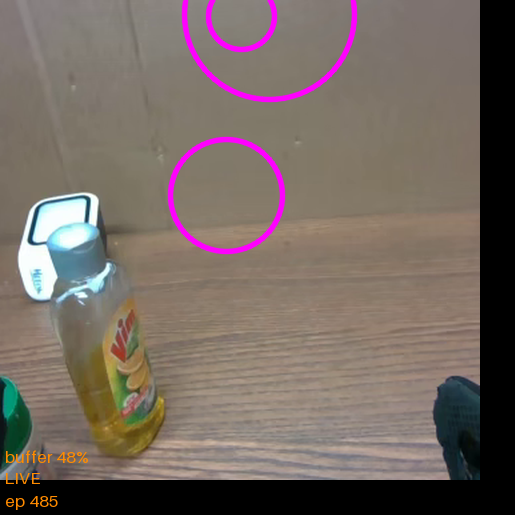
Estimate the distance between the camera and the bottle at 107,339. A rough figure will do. 265 millimeters
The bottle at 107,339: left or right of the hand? left
